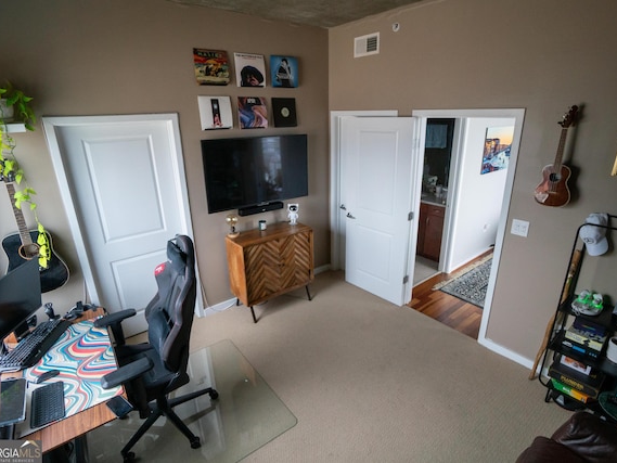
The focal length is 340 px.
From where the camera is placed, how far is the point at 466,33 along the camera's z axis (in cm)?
249

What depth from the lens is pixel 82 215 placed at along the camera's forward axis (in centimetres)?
272

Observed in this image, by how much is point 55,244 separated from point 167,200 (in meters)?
0.87

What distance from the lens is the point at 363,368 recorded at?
8.96 ft

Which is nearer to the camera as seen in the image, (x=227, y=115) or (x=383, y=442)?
(x=383, y=442)

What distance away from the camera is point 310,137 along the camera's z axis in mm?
3747

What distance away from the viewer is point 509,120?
4277 mm

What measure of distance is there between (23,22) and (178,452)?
2840 mm

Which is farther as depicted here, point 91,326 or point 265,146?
point 265,146

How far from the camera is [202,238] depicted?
328 centimetres

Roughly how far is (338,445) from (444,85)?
2739mm

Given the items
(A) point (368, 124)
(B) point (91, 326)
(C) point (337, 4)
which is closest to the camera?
(B) point (91, 326)

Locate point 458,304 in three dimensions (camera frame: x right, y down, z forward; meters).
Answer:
(1.62, 0.78, 3.62)

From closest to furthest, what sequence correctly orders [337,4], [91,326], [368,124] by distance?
1. [91,326]
2. [337,4]
3. [368,124]

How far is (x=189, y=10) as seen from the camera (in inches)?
107

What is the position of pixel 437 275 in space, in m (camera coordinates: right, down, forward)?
(1.63, 0.56, 4.23)

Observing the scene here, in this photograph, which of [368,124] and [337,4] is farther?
[368,124]

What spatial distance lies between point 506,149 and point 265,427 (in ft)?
14.2

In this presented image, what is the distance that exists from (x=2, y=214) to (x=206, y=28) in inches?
79.8

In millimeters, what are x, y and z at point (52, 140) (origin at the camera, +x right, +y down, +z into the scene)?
(-1779, -635, 2438)

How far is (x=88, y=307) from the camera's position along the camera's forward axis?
2300 mm

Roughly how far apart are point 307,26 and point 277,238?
2.12 metres

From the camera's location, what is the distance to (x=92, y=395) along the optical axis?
1.58 metres
